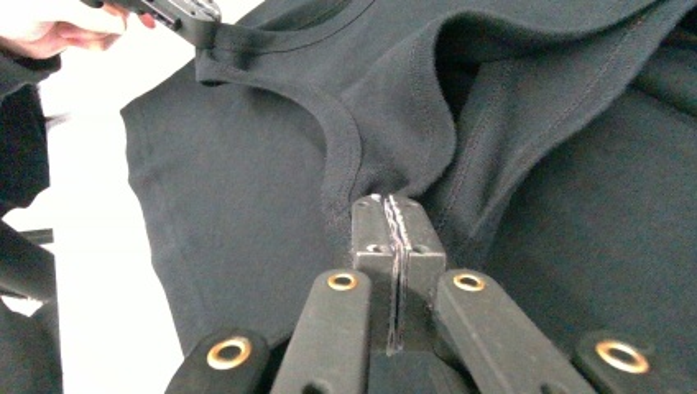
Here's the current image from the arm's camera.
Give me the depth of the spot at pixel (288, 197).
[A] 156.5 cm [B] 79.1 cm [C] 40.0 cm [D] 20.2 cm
[D]
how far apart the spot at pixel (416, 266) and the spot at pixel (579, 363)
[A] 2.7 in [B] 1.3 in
[B]
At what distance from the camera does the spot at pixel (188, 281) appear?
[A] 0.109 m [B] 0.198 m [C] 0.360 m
[B]
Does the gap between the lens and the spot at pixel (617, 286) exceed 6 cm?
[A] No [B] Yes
[B]
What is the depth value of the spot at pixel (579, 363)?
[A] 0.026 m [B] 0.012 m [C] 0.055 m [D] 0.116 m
[C]
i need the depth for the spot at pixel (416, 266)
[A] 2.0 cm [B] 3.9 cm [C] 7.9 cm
[C]
